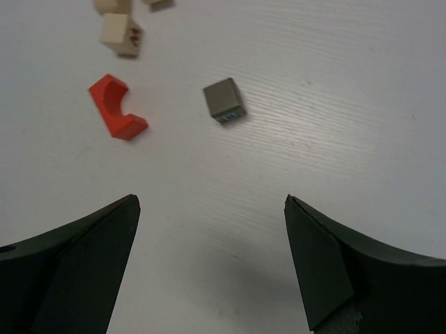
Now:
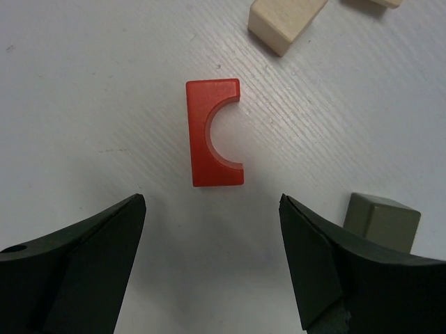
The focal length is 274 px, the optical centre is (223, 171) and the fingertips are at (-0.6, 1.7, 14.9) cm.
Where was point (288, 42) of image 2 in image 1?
[121, 43]
